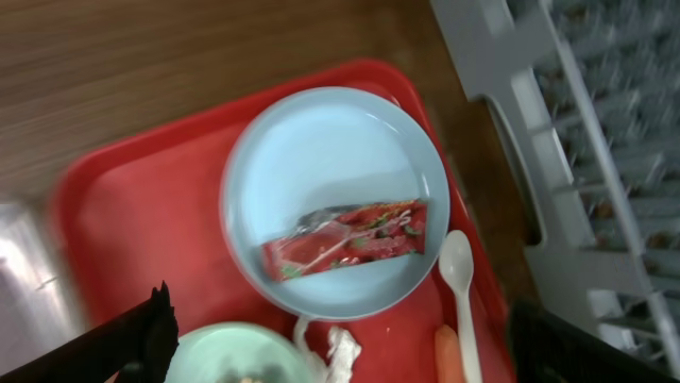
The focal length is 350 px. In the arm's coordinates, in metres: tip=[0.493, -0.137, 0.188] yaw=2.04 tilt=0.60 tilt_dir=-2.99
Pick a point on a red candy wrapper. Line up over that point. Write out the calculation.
Red candy wrapper: pixel (353, 234)
Spot straight below the gripper: (289, 260)
Gap right in the picture: about 0.052 m
Gap up in the picture: about 0.021 m
Picture right, in the arm's axes = (cos(yaw), sin(yaw)) = (cos(2.04), sin(2.04)) = (-0.452, 0.892)
Picture up, in the arm's axes = (-sin(yaw), cos(yaw)) = (-0.892, -0.452)
Move = gap right * picture right + gap up * picture up = 0.052 * (-0.452, 0.892) + 0.021 * (-0.892, -0.452) = (-0.042, 0.037) m
Goal = tip + move = (0.493, -0.137) + (-0.042, 0.037) = (0.451, -0.100) m
Distance to move = sqrt((-0.042)^2 + 0.037^2) = 0.056 m
Lined up before the move (within 0.02 m)? 0.056 >= 0.02, so no
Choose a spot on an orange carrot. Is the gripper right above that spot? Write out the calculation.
Orange carrot: pixel (447, 346)
Spot straight below the gripper: (289, 260)
Gap right in the picture: about 0.134 m
Gap up in the picture: about -0.071 m
Picture right, in the arm's axes = (cos(yaw), sin(yaw)) = (cos(2.04), sin(2.04)) = (-0.452, 0.892)
Picture up, in the arm's axes = (-sin(yaw), cos(yaw)) = (-0.892, -0.452)
Move = gap right * picture right + gap up * picture up = 0.134 * (-0.452, 0.892) + (-0.071) * (-0.892, -0.452) = (0.003, 0.152) m
Goal = tip + move = (0.493, -0.137) + (0.003, 0.152) = (0.496, 0.015) m
Distance to move = sqrt(0.003^2 + 0.152^2) = 0.152 m
Lined up (within 0.02 m)? 0.152 >= 0.02, so no
